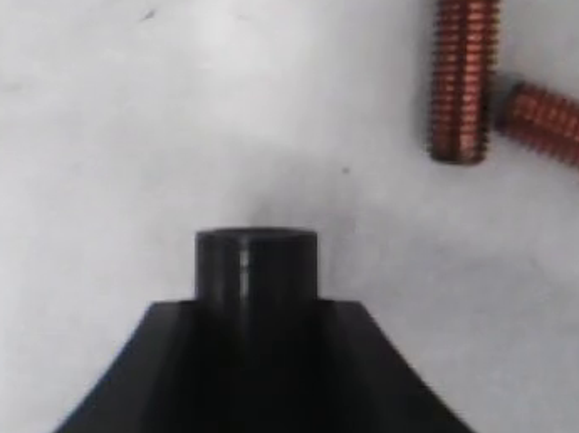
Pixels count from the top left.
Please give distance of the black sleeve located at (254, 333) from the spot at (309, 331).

8 millimeters.

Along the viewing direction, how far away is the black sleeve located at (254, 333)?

109 millimeters.

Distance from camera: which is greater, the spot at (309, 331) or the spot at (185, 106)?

The spot at (185, 106).

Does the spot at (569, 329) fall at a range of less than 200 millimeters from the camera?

Yes.

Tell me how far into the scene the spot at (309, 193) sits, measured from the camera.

141 millimeters.

